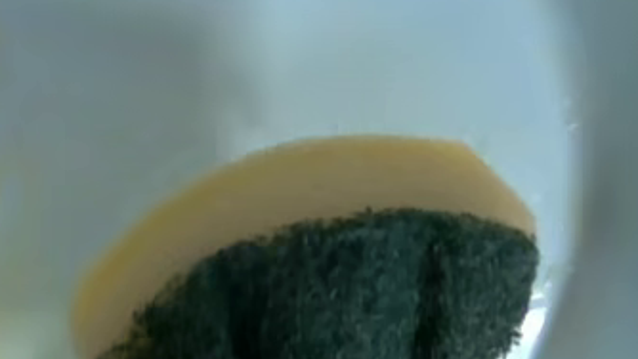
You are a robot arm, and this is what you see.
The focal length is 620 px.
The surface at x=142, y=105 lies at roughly 4.7 inches from the camera.
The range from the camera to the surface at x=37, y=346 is 4.6 inches.
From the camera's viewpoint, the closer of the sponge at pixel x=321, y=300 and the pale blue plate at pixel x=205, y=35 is the sponge.
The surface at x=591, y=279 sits 5.6 inches from the camera.
